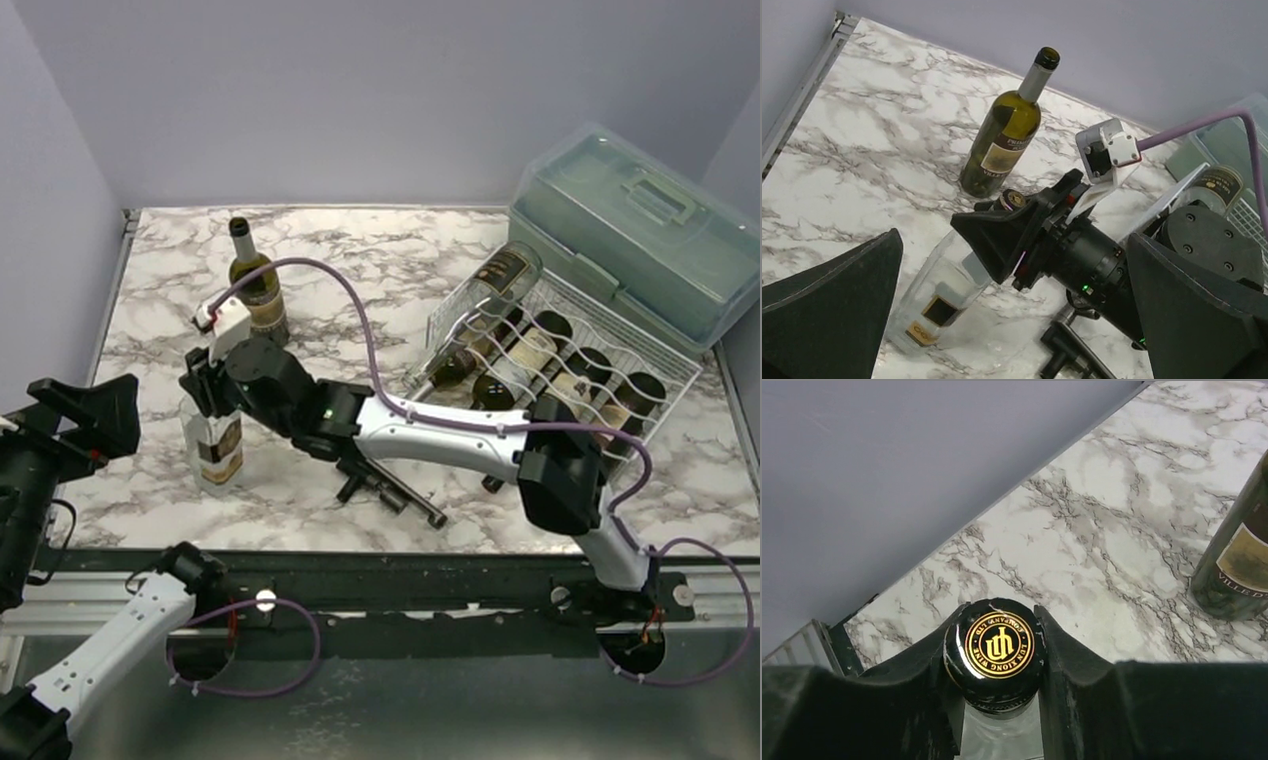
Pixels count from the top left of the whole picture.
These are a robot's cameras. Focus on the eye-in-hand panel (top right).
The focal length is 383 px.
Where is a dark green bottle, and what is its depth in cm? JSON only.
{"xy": [1004, 139], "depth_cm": 54.0}
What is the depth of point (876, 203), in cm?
58.3
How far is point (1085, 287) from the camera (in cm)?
30.5
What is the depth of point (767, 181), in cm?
53.2
